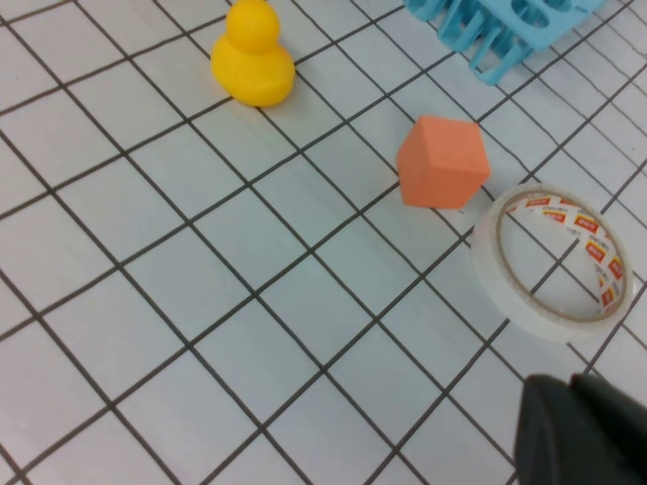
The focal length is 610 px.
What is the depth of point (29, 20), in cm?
32.7
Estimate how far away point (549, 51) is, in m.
0.47
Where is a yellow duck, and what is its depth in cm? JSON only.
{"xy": [253, 66], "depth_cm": 33.3}
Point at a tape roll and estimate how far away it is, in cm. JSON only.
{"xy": [547, 201], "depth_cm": 37.3}
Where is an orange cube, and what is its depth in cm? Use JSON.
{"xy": [443, 167], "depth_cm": 32.1}
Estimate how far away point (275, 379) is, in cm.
27.8
